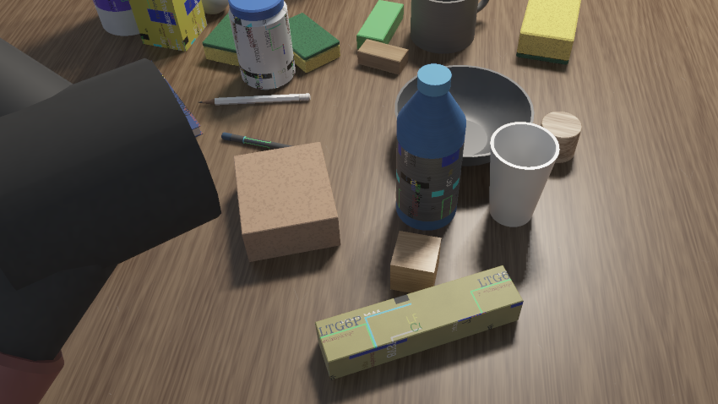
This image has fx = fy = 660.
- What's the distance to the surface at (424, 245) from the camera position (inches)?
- It's roughly 25.0 inches from the lens.
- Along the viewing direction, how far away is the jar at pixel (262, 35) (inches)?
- Maybe 31.1 inches.
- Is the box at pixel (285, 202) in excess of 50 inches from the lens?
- no
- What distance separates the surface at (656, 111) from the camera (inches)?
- It's 31.8 inches away.
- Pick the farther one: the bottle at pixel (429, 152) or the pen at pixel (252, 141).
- the pen
